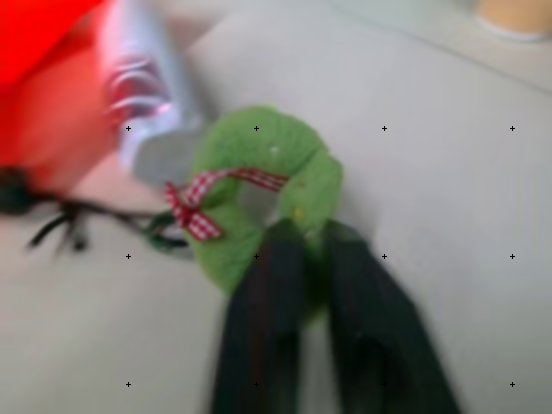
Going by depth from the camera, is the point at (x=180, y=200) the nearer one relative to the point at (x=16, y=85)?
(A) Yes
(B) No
A
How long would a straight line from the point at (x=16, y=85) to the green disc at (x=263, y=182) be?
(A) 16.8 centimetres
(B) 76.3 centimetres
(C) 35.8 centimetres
A
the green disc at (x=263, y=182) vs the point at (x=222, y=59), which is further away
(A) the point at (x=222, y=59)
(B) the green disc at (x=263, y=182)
A
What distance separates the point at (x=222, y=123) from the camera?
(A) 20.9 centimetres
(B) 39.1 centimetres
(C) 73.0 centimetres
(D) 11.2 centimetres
D
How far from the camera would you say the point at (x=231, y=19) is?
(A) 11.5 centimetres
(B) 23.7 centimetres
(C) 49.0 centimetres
B
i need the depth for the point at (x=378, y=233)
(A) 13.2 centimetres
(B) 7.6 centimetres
A
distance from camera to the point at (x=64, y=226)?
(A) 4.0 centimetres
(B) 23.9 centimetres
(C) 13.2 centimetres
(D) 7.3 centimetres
C
